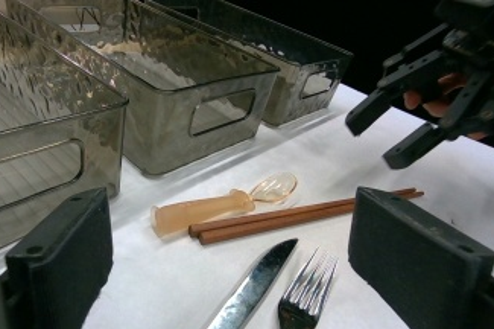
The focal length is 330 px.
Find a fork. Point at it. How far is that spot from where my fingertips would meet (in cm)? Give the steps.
Where the fingertips would meet: at (232, 204), depth: about 11.4 cm
Fork: at (303, 302), depth: about 20.3 cm
Forward = object depth - fingertip depth = 20.3 - 11.4 = 8.9 cm
Right of the fingertips: about 5.1 cm
Down from the fingertips: about 6.6 cm
Straight-line distance = sqrt(forward^2 + right^2 + down^2) = sqrt(8.9^2 + 5.1^2 + 6.6^2) = 12.2 cm
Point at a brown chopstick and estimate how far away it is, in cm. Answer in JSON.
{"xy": [215, 232], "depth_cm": 22.8}
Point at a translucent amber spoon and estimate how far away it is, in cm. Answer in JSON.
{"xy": [175, 217], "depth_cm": 22.3}
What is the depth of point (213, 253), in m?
0.221
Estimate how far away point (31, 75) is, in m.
0.282
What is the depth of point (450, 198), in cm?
34.6
